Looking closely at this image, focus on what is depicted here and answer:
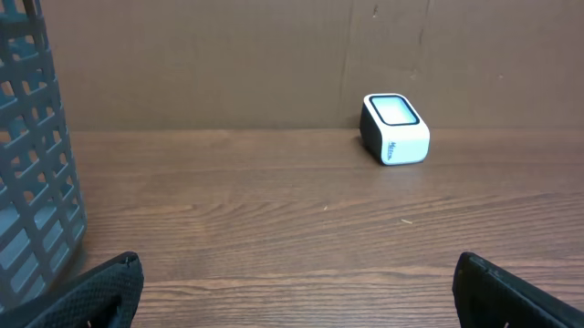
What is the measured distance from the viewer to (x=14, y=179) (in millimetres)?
187

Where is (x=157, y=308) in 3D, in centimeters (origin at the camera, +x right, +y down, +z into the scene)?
(-12.1, 12.9, 26.3)

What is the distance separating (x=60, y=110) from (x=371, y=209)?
0.35 m

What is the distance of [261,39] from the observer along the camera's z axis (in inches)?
21.64

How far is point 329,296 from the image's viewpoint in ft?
0.92

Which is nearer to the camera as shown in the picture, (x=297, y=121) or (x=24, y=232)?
(x=24, y=232)

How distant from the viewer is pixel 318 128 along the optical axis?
24.76 inches

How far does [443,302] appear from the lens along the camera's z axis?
0.28 metres

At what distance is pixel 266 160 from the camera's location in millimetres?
503

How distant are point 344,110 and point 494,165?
292mm

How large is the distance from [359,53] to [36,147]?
519mm

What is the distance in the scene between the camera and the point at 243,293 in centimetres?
28.0

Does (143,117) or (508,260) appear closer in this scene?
(508,260)

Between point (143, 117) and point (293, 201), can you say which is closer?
point (293, 201)

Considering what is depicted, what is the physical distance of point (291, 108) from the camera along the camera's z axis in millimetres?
617

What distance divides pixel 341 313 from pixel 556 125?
2.419 ft

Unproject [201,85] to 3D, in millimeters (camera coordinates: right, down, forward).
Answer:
(-181, -157, 581)

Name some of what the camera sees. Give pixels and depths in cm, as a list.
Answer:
- brown cardboard wall (275,55): 56.5 cm
